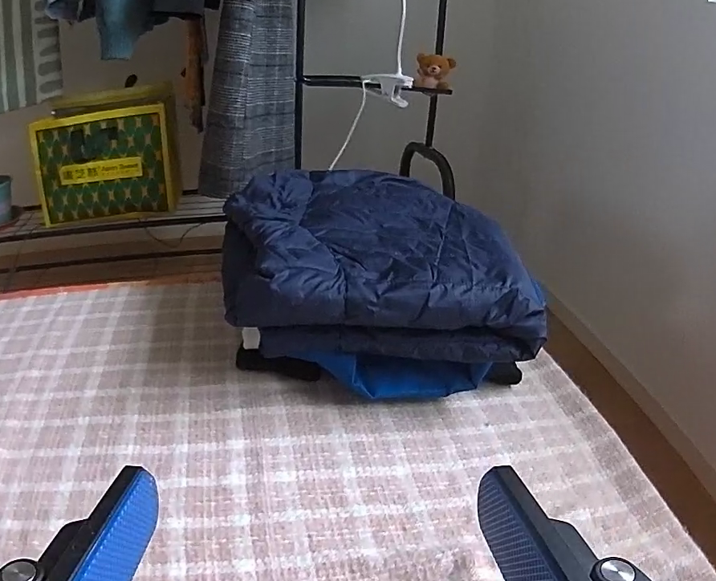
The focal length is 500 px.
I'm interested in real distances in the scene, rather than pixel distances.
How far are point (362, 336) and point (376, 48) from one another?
45.47 inches

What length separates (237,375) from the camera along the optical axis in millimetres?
436

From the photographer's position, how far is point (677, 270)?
2.941ft

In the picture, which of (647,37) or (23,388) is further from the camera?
(647,37)

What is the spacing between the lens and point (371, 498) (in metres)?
0.328

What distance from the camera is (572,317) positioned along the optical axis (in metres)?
1.238

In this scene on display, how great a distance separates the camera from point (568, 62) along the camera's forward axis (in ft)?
3.687

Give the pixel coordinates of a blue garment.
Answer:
[400,380]

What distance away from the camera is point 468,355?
390mm

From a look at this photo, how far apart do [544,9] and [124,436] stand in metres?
1.396

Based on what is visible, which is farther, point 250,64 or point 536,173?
point 536,173

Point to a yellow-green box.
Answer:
[107, 168]

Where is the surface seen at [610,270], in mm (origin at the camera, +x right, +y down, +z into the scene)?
(618, -59, 1101)

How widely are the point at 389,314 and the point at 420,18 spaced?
3.959 feet

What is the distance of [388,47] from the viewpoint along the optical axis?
1.283 m

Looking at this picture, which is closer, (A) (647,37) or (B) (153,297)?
(B) (153,297)

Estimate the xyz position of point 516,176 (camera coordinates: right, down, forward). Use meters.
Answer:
(0.482, -0.349, 1.427)

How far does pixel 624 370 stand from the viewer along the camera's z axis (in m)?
1.055

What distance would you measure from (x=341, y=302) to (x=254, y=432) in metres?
0.127

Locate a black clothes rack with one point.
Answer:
[301,60]
